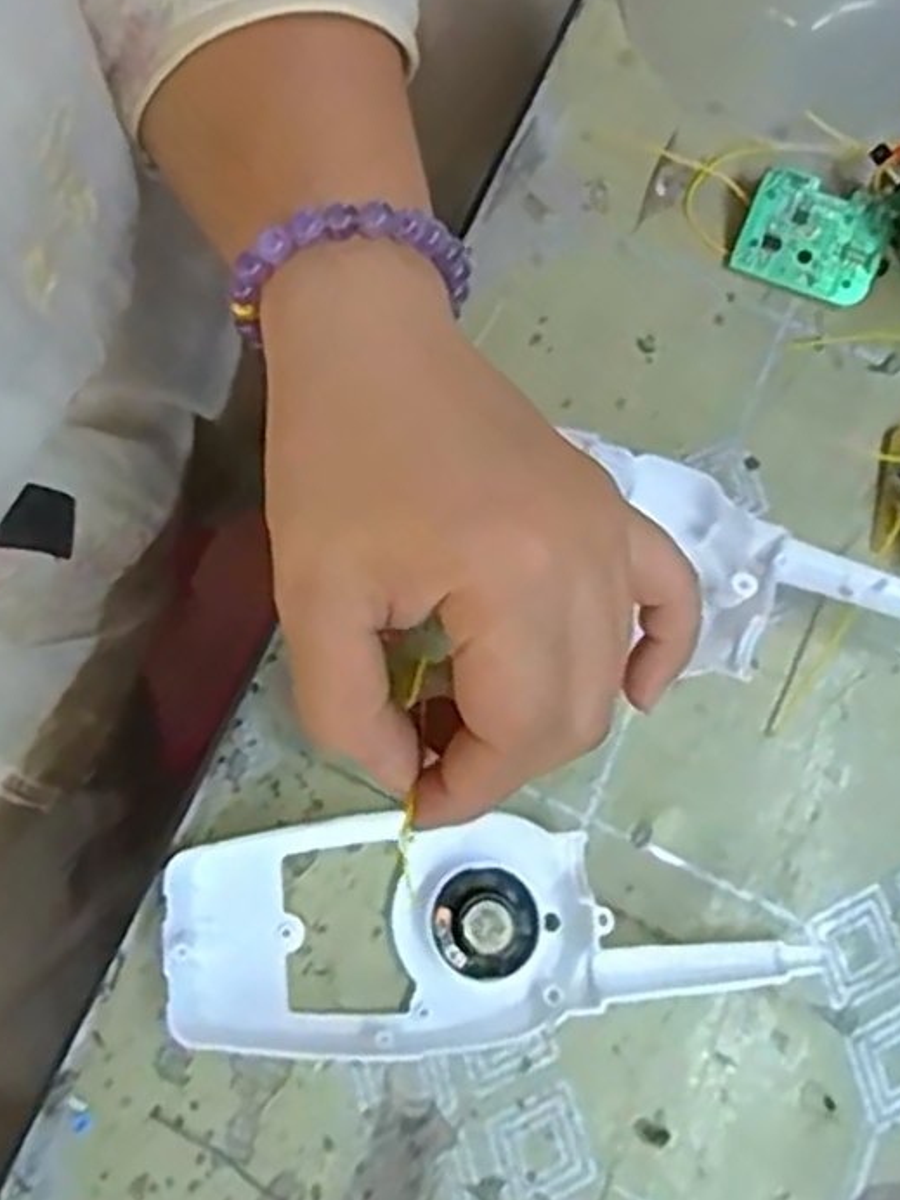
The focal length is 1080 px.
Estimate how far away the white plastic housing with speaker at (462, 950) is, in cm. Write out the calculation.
Opposite edges: (161, 950), (821, 954)
Actual size ≈ 17.3 cm
Size in the image = √((821 - 161)² + (954 - 950)²) = 660 px
Depth = focal length · actual size / size in the image = 1080 · 17.3 / 660 = 28.3 cm
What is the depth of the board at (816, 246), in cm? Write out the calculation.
Opposite edges: (745, 212), (884, 263)
Actual size ≈ 4.6 cm
Size in the image = √((884 - 745)² + (263 - 212)²) = 148 px
Depth = focal length · actual size / size in the image = 1080 · 4.6 / 148 = 33.6 cm
